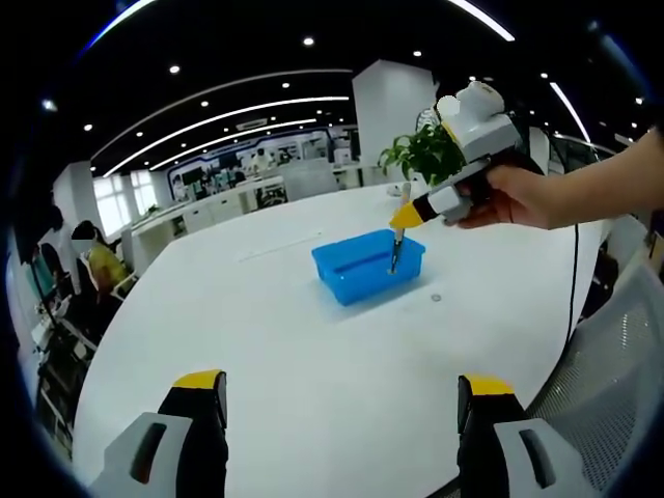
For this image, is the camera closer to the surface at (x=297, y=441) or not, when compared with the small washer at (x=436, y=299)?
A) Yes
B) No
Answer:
A) Yes
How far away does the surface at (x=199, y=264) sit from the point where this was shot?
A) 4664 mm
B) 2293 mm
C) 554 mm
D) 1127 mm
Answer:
C) 554 mm
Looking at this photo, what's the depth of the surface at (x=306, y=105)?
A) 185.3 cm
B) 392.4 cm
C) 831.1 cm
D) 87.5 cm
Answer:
B) 392.4 cm
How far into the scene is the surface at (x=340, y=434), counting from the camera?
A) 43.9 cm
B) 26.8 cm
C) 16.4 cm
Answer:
C) 16.4 cm
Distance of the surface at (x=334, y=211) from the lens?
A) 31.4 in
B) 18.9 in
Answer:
A) 31.4 in
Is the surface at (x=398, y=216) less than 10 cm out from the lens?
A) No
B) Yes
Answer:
A) No
